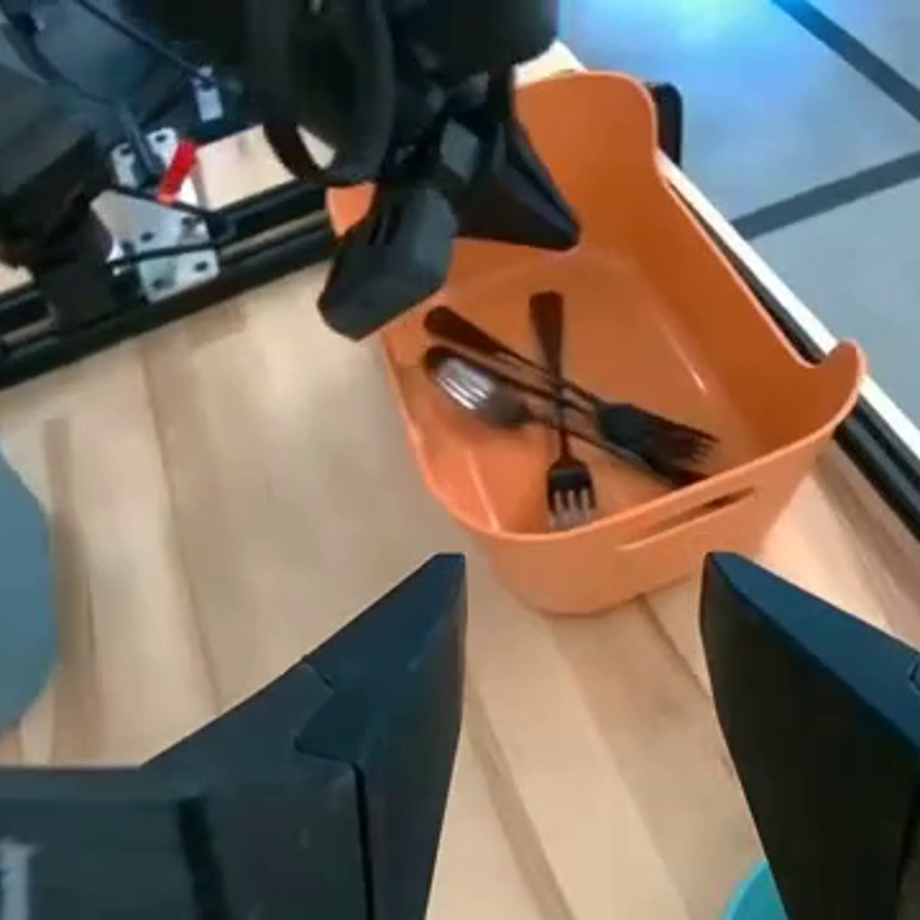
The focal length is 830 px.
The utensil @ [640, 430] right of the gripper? yes
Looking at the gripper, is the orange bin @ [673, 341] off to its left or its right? Easy: right.
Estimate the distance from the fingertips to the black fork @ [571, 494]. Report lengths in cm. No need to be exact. That's about 33 cm.
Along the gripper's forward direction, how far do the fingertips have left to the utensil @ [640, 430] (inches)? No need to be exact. About 13 in.
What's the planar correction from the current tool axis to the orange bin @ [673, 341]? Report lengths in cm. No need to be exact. It's 8 cm to the right and 6 cm down in the gripper's frame.
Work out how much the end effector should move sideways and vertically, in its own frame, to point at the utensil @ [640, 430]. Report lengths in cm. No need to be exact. To center the utensil @ [640, 430] on the tool axis, the gripper moves 5 cm to the right and 9 cm down.
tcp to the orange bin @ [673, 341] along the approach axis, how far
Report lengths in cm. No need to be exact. Still 39 cm.
